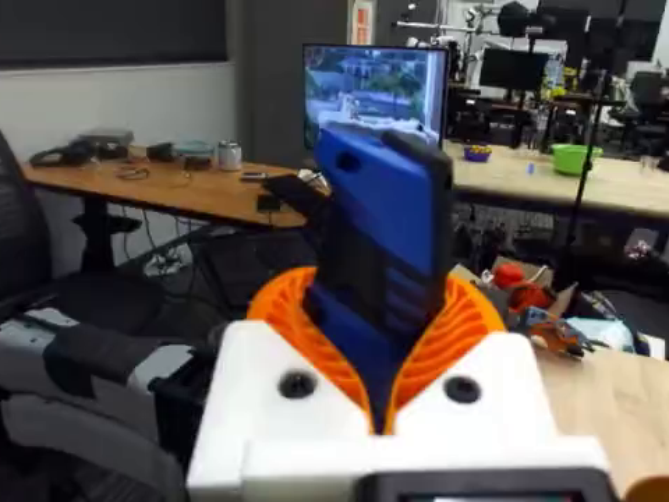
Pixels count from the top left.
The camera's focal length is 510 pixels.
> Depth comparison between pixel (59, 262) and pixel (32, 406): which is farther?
Pixel (59, 262) is farther.
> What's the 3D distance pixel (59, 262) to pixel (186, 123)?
They're about 3.4 feet apart.
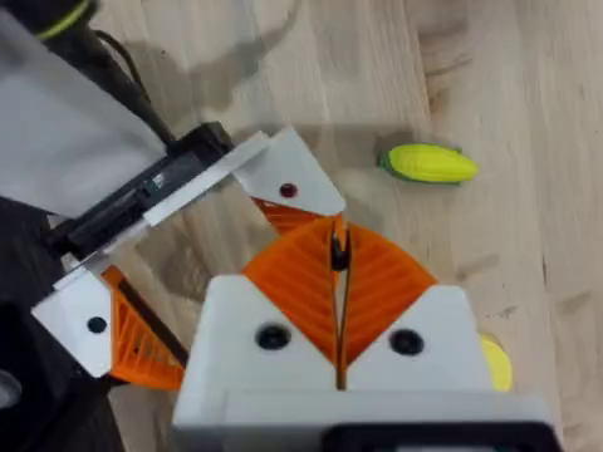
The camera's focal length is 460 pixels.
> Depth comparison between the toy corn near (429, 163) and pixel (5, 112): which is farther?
The toy corn near (429, 163) is farther.
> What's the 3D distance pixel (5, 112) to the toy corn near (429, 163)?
They're about 1.0 feet apart.
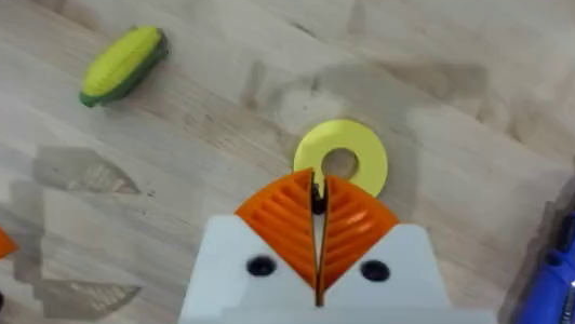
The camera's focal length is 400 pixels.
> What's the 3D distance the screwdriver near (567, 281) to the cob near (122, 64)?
They're about 1.5 feet apart.
